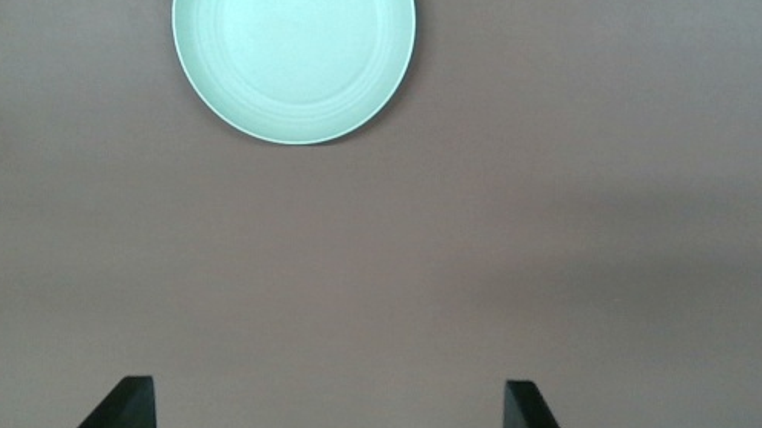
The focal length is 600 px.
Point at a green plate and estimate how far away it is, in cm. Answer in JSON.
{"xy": [295, 5], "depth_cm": 56.6}
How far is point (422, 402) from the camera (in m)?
0.65
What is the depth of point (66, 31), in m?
0.58
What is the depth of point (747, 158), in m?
0.58
